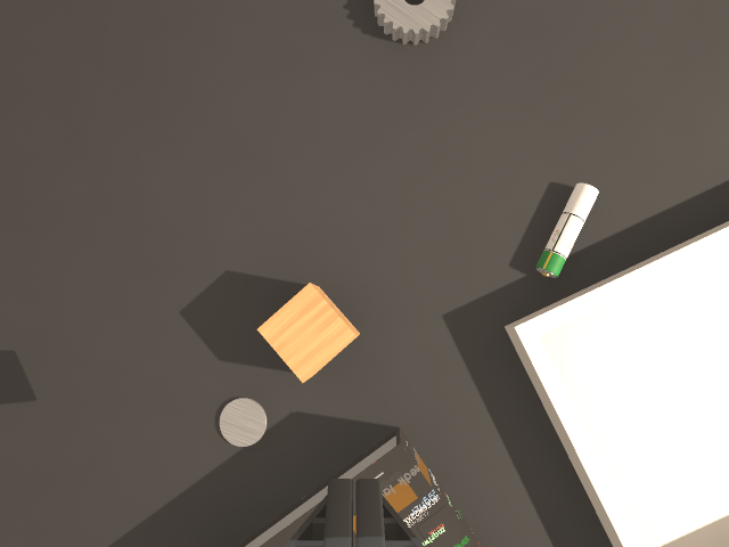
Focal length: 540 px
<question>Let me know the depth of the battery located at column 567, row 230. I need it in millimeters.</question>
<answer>242 mm.</answer>
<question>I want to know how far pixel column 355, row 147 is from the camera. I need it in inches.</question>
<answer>10.3 in.</answer>
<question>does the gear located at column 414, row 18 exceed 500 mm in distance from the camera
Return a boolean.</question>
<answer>False</answer>
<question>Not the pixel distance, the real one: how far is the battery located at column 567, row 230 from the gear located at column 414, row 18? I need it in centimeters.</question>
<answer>12.2 cm.</answer>
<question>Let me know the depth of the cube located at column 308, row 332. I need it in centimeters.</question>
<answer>22.5 cm.</answer>
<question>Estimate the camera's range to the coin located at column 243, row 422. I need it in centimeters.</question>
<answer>25.0 cm.</answer>
